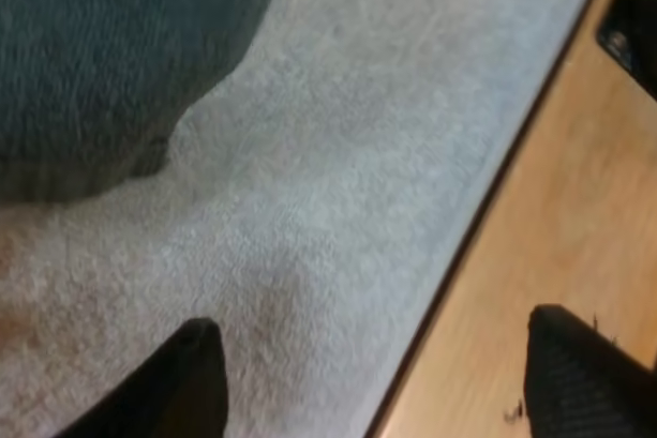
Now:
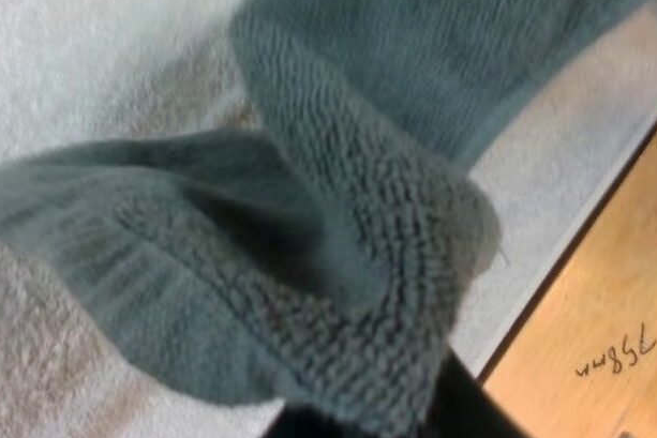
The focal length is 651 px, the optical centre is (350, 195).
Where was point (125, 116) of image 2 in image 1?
out of view
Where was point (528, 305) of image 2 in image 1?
[419, 331]
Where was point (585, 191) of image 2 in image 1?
[491, 128]
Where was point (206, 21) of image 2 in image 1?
out of view
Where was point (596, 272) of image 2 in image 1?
[519, 254]
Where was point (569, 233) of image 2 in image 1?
[472, 201]
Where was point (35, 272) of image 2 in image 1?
out of view
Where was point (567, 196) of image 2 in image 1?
[463, 141]
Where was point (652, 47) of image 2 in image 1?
out of view
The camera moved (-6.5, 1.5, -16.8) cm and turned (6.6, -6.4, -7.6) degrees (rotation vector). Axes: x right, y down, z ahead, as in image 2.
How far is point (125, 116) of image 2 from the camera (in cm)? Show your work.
Same point in image 1: out of view, so can't triangulate
Estimated depth: about 33.4 cm
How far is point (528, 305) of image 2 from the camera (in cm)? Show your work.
Same point in image 1: (419, 331)
Lens distortion: small
Without the rotation = (419, 331) rotated by (-6.6, 6.4, 7.6) degrees = (472, 428)
Parallax in y = 428 - 305 = 123 px
Pixels from centre = 428 - 195 = 233 px
Depth = (focal length * move down - pixels from centre * move ahead) / parallax = (651 * 1.5 - 233 * (-16.8)) / 123 = (976.5 - (-3914.4)) / 123 = 4890.9 / 123 = 39.8 cm
